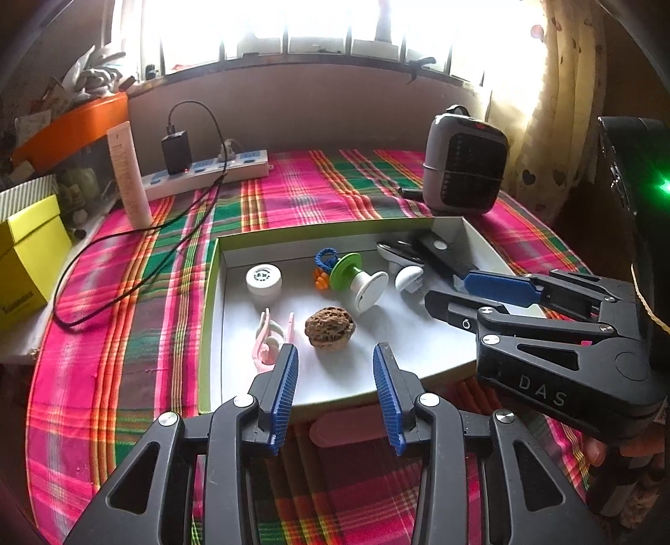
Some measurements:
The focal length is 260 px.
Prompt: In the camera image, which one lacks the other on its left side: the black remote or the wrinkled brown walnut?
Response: the wrinkled brown walnut

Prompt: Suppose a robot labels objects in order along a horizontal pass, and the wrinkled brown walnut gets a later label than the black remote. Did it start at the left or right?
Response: right

